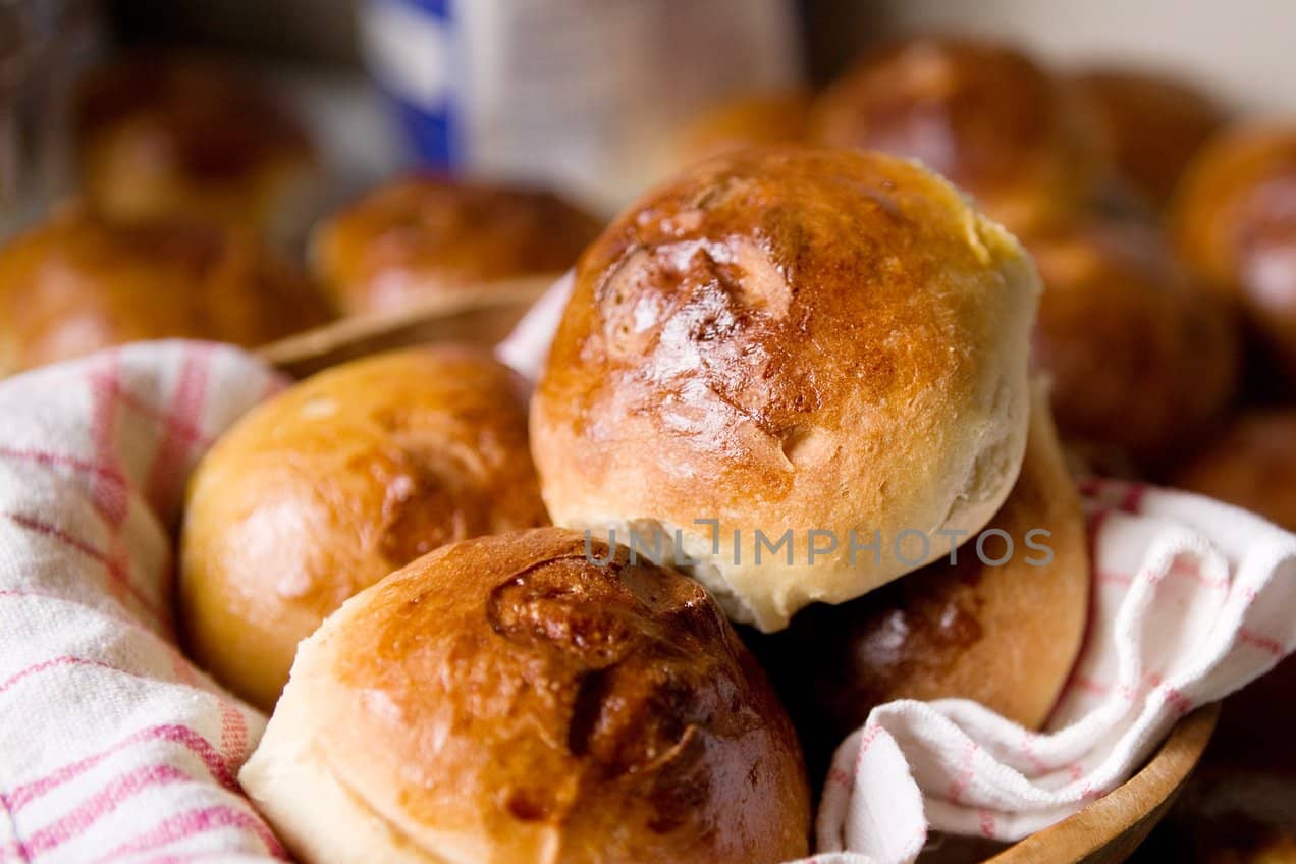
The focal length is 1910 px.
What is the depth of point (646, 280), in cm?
34.0
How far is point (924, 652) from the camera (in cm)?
34.6
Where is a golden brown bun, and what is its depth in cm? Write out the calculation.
Pixel: (535, 743)
Edge pixels: (276, 719), (799, 772)
Span in pixels = sqrt((799 - 276)^2 + (772 - 719)^2) = 526 px
Physical span: about 8.2 cm
Distance = focal length * physical span / span in pixels = 1910 * 8.2 / 526 = 29.8 cm
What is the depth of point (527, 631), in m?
0.30
